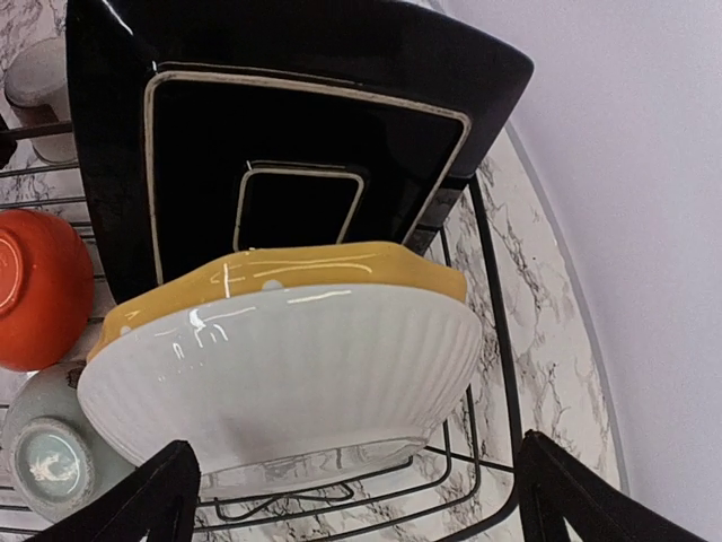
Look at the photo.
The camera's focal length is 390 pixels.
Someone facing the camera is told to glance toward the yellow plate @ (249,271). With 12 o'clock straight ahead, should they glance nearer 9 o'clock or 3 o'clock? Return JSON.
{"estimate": "3 o'clock"}
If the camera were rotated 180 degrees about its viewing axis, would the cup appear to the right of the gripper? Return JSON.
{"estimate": "yes"}
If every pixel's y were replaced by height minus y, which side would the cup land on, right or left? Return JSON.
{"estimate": "left"}
